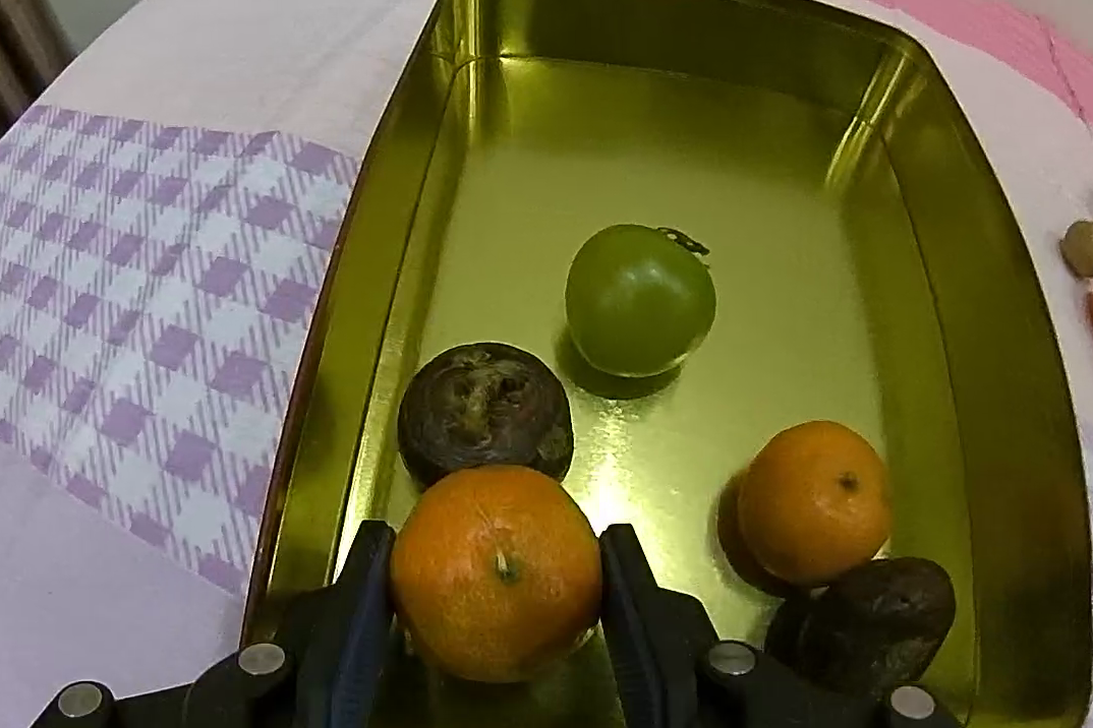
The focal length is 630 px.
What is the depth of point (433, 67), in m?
0.170
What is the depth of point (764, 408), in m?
0.159
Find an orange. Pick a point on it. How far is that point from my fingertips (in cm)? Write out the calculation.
Where the fingertips would meet: pixel (497, 544), depth ≈ 13.1 cm
Orange: pixel (493, 567), depth ≈ 9.8 cm
Forward = object depth − fingertip depth = 9.8 − 13.1 = -3.3 cm
Right of the fingertips ≈ -0.1 cm
Down from the fingertips ≈ -0.5 cm
Straight-line distance = √(forward² + right² + down²) = √((-3.3)² + (-0.1)² + (-0.5)²) = 3.3 cm
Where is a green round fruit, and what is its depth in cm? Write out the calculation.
Pixel: (640, 297)
Edges: (640, 226), (640, 377)
Size in the image = 377 − 226 = 151 px
Physical size ≈ 3.6 cm
Distance = focal length × physical size / size in the image = 630 × 3.6 / 151 = 15.0 cm
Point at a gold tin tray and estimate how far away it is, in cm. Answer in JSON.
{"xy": [566, 99], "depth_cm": 21.0}
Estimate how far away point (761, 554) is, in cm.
13.0
